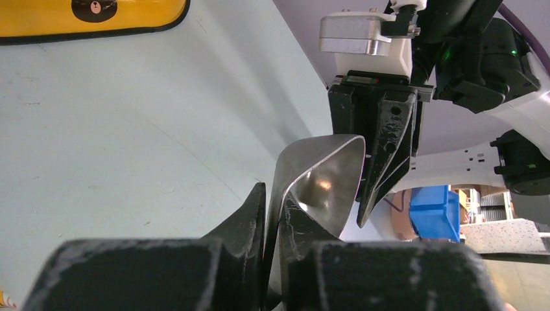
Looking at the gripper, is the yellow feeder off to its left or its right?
Left
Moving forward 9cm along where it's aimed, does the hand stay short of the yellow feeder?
Yes
